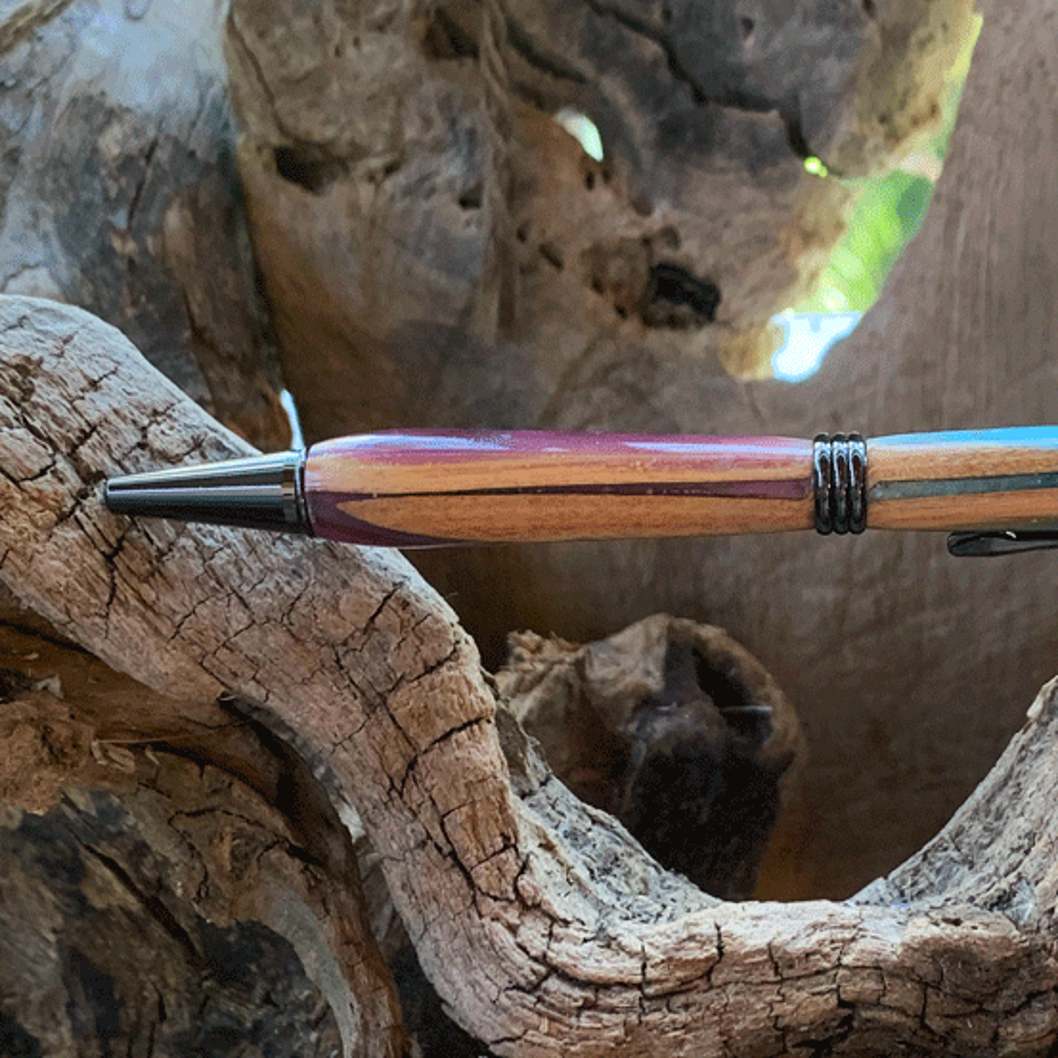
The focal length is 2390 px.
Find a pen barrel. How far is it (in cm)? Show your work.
Location: (551, 486)
Edges: (303, 490), (808, 483)
Span in the image = sqrt((808 - 303)^2 + (490 - 483)^2) = 505 px
Physical span ≈ 5.2 cm
Distance from the camera = focal length * physical span / span in the image = 2390 * 5.2 / 505 = 24.6 cm
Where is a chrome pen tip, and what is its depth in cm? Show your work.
Location: (219, 494)
Edges: (100, 494), (301, 492)
Span in the image = sqrt((301 - 100)^2 + (494 - 492)^2) = 201 px
Physical span ≈ 2.1 cm
Distance from the camera = focal length * physical span / span in the image = 2390 * 2.1 / 201 = 25.0 cm
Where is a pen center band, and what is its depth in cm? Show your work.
Location: (838, 484)
Edges: (837, 534), (838, 435)
Span in the image = sqrt((838 - 837)^2 + (534 - 435)^2) = 99 px
Physical span ≈ 1.0 cm
Distance from the camera = focal length * physical span / span in the image = 2390 * 1.0 / 99 = 24.1 cm
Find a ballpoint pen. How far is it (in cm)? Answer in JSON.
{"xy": [812, 486], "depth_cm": 24.8}
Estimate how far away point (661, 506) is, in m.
0.247
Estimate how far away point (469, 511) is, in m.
0.245
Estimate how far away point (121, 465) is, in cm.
25.3
